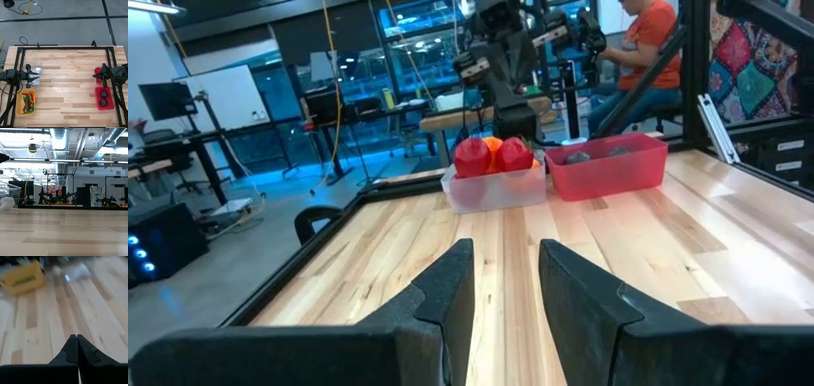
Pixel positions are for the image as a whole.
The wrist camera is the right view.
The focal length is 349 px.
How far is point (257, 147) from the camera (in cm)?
388.0
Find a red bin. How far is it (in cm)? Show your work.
Location: (607, 172)
Opposite edges: (551, 175), (667, 156)
Size in pixels = sqrt((667 - 551)**2 + (175 - 156)**2) = 118 px
Actual size ~ 18.3 cm
Distance = focal length * actual size / size in pixels = 349 * 18.3 / 118 = 54.1 cm
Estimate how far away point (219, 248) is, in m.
3.046
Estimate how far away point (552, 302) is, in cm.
9.1
